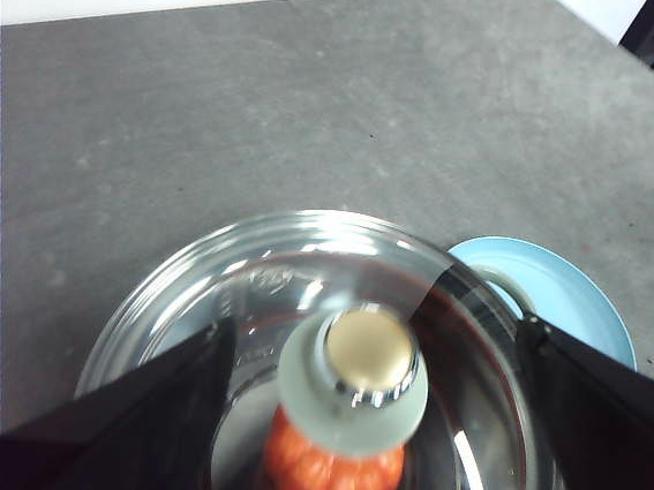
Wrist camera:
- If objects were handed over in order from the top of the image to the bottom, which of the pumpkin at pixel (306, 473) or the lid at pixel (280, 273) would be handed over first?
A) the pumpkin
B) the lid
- B) the lid
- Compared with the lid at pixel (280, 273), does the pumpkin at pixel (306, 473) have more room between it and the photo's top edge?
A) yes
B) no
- A) yes
